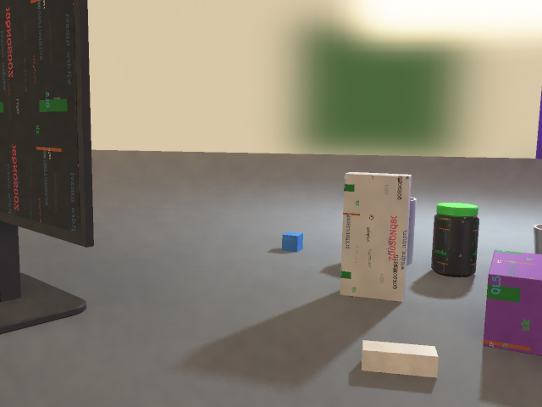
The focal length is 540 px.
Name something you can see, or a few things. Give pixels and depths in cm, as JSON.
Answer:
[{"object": "box", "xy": [375, 235], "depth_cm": 73.2}, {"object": "jar", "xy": [455, 239], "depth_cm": 85.0}, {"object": "block", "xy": [400, 359], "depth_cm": 51.2}]

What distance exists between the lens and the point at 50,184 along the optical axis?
0.532 m

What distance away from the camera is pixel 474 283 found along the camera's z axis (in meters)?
0.830

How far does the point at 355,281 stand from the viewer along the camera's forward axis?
2.457 ft

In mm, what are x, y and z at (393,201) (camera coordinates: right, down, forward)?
(162, -3, 719)

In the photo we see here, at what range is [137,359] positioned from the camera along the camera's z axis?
537 millimetres

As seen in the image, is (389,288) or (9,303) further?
(389,288)

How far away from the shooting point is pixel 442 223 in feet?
2.822

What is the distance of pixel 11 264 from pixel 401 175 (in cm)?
51.1

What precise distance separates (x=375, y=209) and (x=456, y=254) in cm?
21.0

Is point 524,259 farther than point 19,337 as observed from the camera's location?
Yes

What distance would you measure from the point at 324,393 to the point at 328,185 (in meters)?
1.822

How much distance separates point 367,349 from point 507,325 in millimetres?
168

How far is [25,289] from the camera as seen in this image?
2.371 ft

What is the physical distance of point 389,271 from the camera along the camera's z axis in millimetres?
732

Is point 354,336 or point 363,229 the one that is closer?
point 354,336

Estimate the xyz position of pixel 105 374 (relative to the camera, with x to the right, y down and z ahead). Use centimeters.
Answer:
(-15.4, 15.8, 50.3)

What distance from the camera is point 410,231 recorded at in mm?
933
